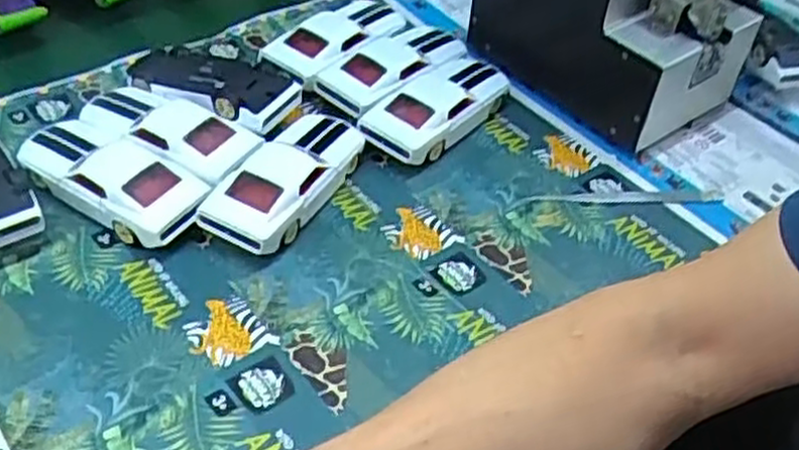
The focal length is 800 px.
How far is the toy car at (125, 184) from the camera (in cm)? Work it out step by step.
Opposite edges: (37, 130), (187, 229)
Physical size ~ 11.4 cm
Size in the image = sqrt((187 - 37)**2 + (229 - 130)**2) = 180 px
Distance from the camera = focal length * physical size / size in the image = 800 * 11.4 / 180 = 50.7 cm
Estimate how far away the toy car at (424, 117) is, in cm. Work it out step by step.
Opposite edges: (381, 150), (494, 66)
Physical size ~ 10.3 cm
Size in the image = sqrt((494 - 381)**2 + (150 - 66)**2) = 141 px
Distance from the camera = focal length * physical size / size in the image = 800 * 10.3 / 141 = 58.4 cm
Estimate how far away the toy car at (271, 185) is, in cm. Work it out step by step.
Opposite edges: (338, 118), (229, 242)
Physical size ~ 10.7 cm
Size in the image = sqrt((338 - 229)**2 + (242 - 118)**2) = 165 px
Distance from the camera = focal length * physical size / size in the image = 800 * 10.7 / 165 = 51.9 cm
